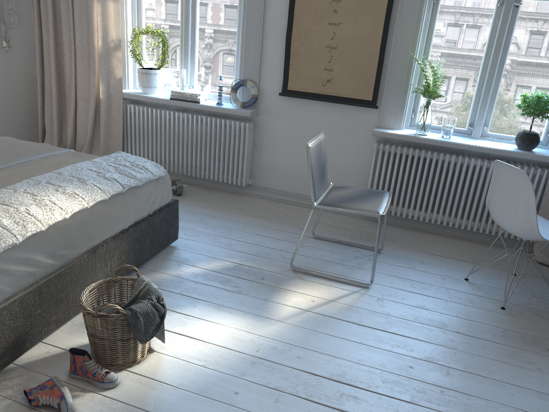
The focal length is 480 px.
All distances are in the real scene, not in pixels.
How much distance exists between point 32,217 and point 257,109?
2.28m

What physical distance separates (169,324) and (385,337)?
1.08 metres

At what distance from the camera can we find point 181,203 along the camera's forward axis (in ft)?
12.7

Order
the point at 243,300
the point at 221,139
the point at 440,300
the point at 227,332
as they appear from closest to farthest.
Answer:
the point at 227,332
the point at 243,300
the point at 440,300
the point at 221,139

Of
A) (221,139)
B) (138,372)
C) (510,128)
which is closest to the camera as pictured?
(138,372)

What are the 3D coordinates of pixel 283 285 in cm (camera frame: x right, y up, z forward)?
(6, -41, 279)

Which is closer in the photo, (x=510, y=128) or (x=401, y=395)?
(x=401, y=395)

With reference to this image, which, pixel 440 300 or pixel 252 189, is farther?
pixel 252 189

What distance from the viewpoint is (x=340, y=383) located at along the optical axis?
206 cm

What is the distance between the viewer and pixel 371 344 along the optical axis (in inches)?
91.8

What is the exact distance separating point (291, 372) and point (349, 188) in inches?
56.5

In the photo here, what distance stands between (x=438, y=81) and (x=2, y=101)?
12.1 feet

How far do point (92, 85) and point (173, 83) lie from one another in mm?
679

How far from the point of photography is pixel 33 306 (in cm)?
200

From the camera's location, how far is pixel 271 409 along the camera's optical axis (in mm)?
1889

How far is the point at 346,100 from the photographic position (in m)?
3.65

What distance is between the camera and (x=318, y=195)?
291 centimetres

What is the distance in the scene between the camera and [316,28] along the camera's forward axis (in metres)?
3.54

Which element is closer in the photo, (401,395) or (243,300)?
(401,395)

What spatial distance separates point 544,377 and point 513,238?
4.85ft

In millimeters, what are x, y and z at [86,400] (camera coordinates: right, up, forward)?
(-729, -720, 1844)

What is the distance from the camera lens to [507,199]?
2655 millimetres

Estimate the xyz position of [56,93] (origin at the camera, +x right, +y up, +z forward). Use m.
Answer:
(-1.90, 1.06, 4.14)
